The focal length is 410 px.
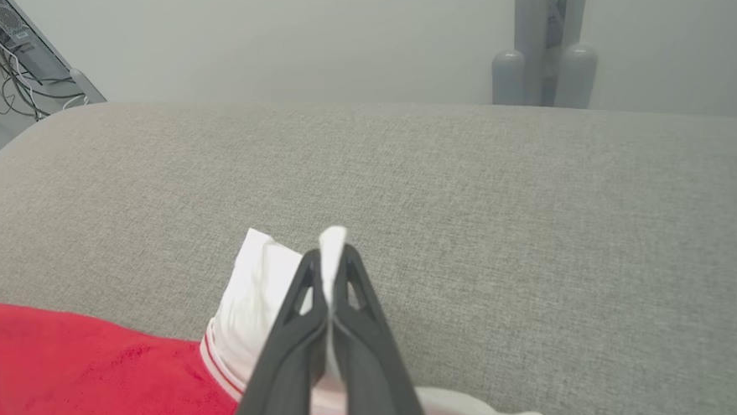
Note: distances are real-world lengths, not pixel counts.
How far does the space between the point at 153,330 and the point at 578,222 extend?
224 millimetres

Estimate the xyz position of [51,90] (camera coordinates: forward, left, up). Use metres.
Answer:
(1.289, 1.069, 0.400)

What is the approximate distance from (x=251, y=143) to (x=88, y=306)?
159 millimetres

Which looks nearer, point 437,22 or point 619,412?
point 619,412

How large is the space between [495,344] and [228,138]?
25.3 cm

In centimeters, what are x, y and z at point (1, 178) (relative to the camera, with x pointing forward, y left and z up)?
(39.8, 39.3, 3.2)

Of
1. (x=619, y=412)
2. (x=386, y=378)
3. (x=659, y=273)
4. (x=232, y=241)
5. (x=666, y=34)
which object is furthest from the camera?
(x=666, y=34)

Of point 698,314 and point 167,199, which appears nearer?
point 698,314

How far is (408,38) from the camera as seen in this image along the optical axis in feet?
1.832

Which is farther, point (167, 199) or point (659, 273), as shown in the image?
point (167, 199)

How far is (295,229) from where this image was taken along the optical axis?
238mm

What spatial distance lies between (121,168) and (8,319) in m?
0.161

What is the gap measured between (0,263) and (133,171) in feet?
0.410

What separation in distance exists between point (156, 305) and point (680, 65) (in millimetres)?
559

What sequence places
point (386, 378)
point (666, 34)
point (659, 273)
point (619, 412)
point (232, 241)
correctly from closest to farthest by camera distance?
1. point (386, 378)
2. point (619, 412)
3. point (659, 273)
4. point (232, 241)
5. point (666, 34)

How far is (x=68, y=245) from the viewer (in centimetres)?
28.2

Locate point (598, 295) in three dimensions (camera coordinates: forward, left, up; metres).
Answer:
(0.178, -0.094, -0.036)

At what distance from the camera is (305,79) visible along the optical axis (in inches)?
26.69

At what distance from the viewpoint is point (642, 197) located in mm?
209

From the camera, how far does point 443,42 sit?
1.794 ft

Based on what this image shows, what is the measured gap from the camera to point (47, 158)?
1.291 ft

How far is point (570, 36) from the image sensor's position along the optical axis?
19.52 inches

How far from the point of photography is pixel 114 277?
0.248 m
